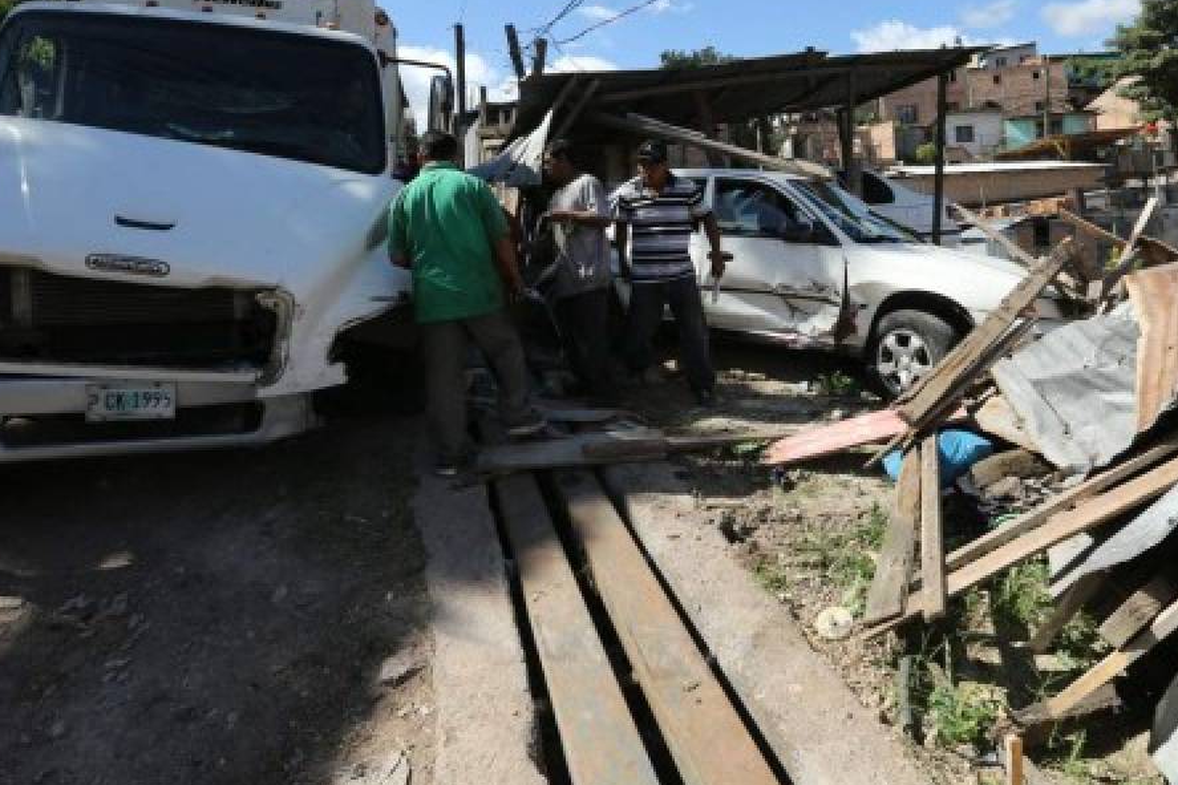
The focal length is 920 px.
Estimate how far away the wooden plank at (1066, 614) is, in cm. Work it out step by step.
Endpoints: (1103, 572), (1032, 652)
Physical size: about 34.7 cm
Size in pixels = sqrt((1103 - 1032)^2 + (652 - 572)^2) = 107 px
Depth = focal length * physical size / size in pixels = 920 * 34.7 / 107 = 298.4 cm
